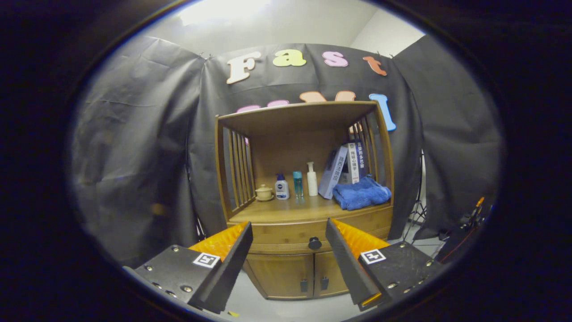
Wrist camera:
**Give me the depth of the spot at <308, 232>.**
39.6 centimeters

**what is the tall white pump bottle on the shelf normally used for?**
A pump bottle like that is normally used to dispense a liquid such as soap or lotion.

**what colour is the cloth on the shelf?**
The cloth is blue.

**What's the depth to the wooden cabinet at <303, 209>?**
49.4 centimeters

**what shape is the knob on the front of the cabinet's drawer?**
The knob looks round.

